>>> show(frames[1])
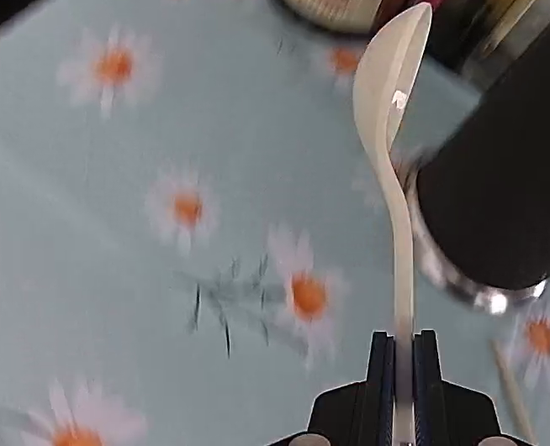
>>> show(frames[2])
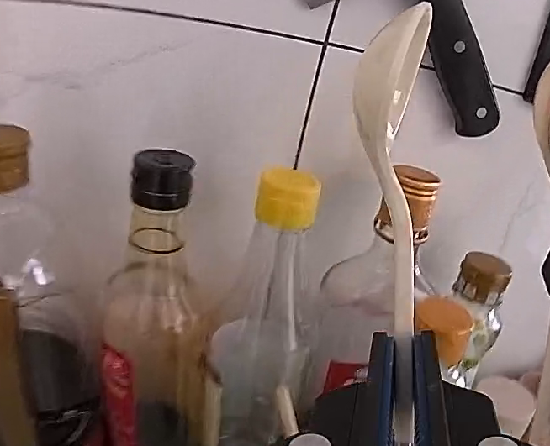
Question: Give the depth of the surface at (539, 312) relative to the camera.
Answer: Looks like 0.392 m.

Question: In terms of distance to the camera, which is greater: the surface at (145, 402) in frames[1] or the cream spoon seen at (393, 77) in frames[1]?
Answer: The surface at (145, 402) in frames[1] sits farther back.

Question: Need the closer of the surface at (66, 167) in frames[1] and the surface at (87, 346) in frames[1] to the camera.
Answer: That's the surface at (87, 346) in frames[1].

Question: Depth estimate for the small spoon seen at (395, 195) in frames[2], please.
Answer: Its depth is about 0.132 m.

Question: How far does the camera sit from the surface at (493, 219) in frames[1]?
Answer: 0.240 m or so.

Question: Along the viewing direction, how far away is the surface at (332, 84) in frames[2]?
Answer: It's 0.290 m away.

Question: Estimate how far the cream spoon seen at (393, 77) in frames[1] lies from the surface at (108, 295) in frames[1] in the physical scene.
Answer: They're about 0.166 m apart.

